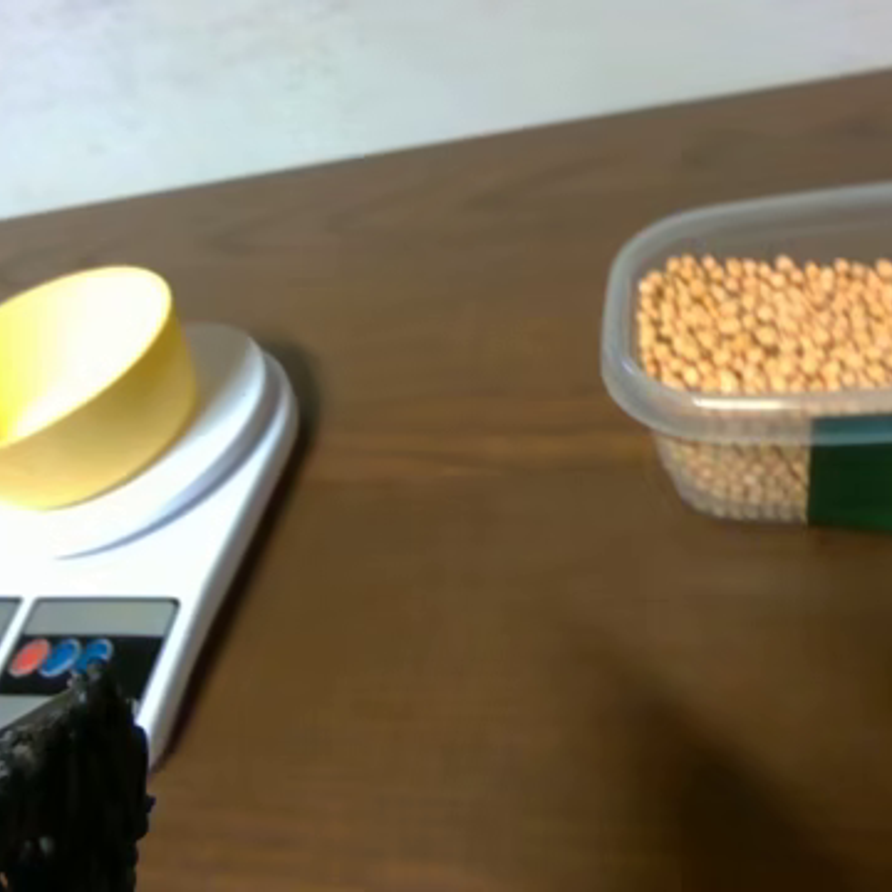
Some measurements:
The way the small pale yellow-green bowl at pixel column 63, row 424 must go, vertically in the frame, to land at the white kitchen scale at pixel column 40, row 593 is down.
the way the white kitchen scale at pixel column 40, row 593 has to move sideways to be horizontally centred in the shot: right.
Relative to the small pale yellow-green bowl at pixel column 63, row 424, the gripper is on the right.
